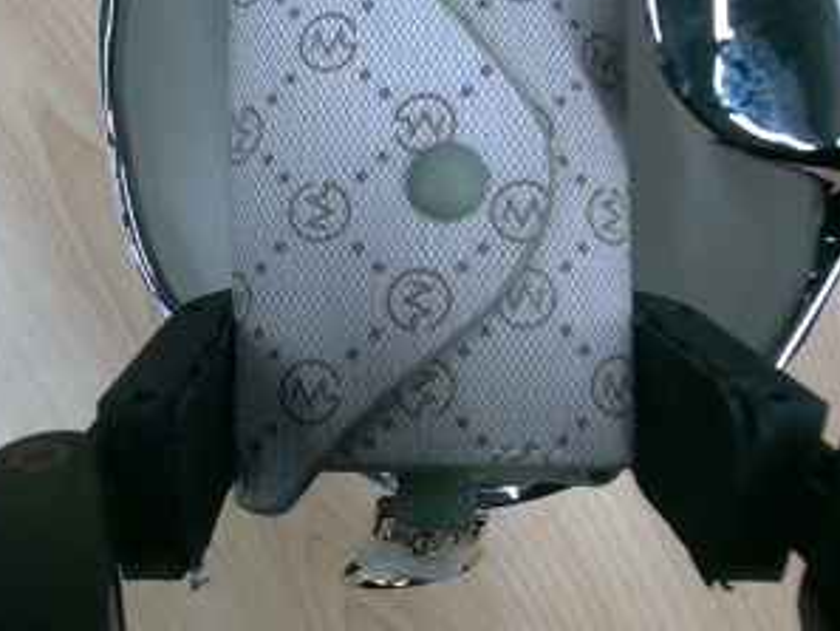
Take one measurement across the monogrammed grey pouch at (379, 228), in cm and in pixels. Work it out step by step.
Actual size ≈ 4.9 cm
Edge pixels: (234, 232), (627, 222)
Size in the image = √((627 − 234)² + (232 − 222)²) = 393 px
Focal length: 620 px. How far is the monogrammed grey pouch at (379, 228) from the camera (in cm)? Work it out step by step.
Depth = focal length × actual size ÷ size in the image = 620 × 4.9 ÷ 393 = 7.7 cm
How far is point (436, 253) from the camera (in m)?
0.073
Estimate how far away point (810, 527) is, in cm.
6.6
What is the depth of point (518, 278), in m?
0.074
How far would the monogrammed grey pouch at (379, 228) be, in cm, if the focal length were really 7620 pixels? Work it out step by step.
Depth = focal length × actual size ÷ size in the image = 7620 × 4.9 ÷ 393 = 95.0 cm
